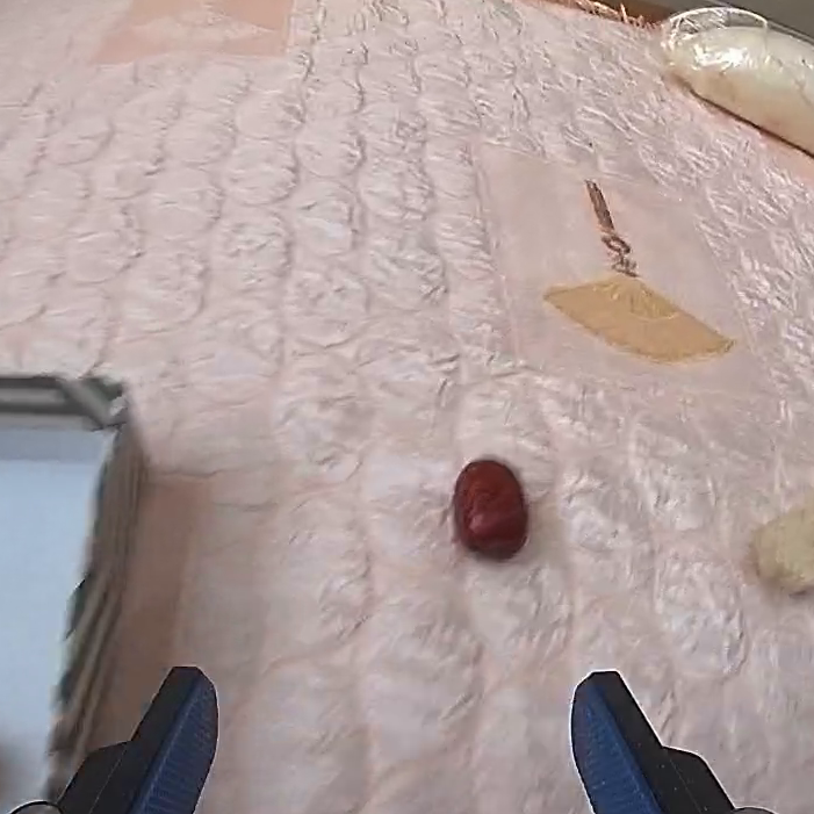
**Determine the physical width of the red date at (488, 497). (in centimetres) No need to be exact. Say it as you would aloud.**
two centimetres

